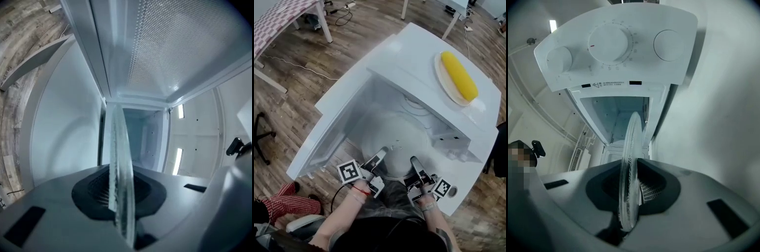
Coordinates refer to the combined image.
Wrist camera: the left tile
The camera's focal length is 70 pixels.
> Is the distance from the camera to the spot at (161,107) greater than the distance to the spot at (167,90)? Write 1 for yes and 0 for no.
1
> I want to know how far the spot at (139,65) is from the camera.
102 millimetres
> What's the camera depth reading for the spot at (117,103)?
241 millimetres
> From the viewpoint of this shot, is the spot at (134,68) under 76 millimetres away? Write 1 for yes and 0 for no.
0
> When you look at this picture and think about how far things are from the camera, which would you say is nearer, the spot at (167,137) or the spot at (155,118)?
The spot at (167,137)
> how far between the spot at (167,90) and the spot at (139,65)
105 millimetres
